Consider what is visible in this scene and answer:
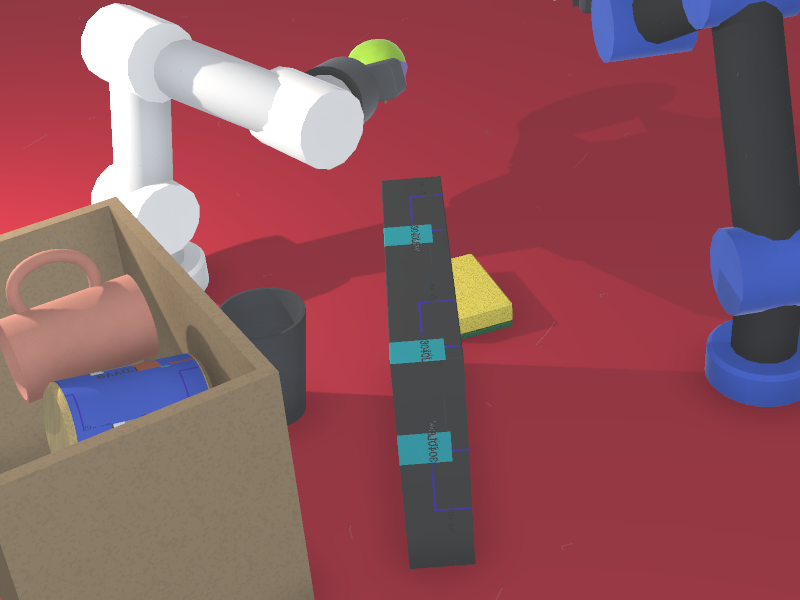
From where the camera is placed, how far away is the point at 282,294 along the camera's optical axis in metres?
1.14

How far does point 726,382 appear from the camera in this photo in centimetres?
112.8

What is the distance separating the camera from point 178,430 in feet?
2.72

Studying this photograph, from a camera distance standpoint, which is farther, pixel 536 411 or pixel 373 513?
pixel 536 411

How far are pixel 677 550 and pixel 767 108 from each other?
365 millimetres

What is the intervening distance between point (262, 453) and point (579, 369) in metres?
0.41

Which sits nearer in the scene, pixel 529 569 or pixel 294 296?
pixel 529 569

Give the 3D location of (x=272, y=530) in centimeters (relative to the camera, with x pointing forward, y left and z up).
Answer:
(91.6, 9.1, -16.4)

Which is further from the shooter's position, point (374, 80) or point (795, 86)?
point (795, 86)

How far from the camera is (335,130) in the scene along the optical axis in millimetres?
1180

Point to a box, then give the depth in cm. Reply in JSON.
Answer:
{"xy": [427, 375], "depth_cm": 89.1}

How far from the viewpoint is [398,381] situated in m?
0.89

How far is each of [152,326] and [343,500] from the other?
229mm

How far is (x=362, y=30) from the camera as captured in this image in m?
1.91

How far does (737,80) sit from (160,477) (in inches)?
22.34

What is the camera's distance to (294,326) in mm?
1093

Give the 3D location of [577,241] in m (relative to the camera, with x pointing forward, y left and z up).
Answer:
(1.375, -0.190, 0.063)

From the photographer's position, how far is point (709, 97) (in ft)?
5.37
